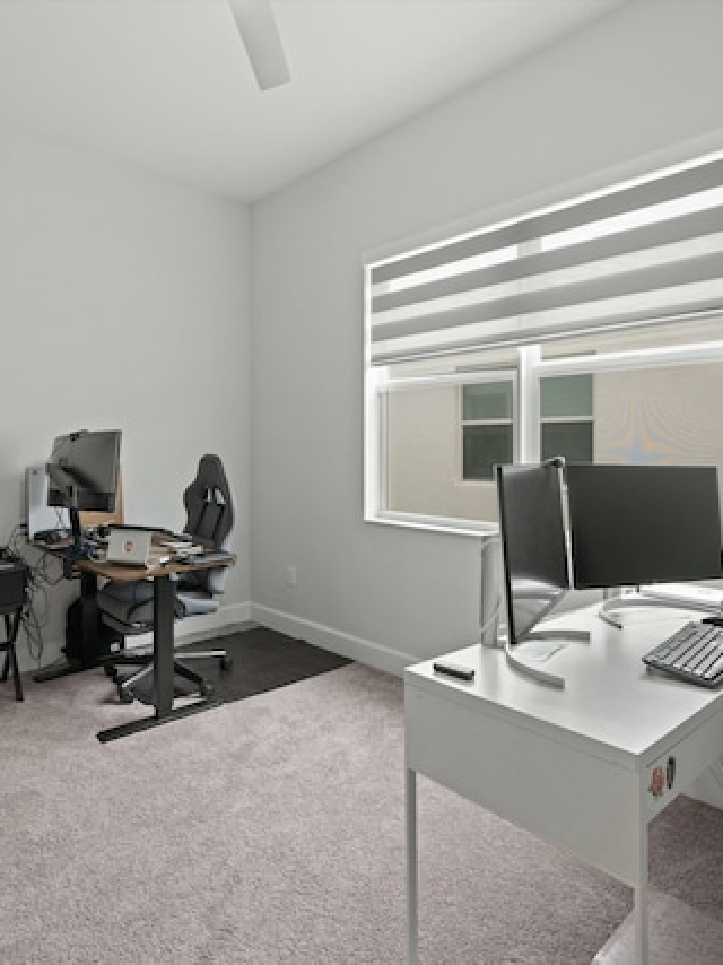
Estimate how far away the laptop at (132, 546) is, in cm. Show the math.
Endpoints: (106, 547), (153, 547)
Physical size ≈ 22.0 cm
Size in the image = 153 - 106 = 47 px
Focal length ≈ 630 px
Distance = focal length * physical size / size in the image = 630 * 22.0 / 47 = 294.9 cm
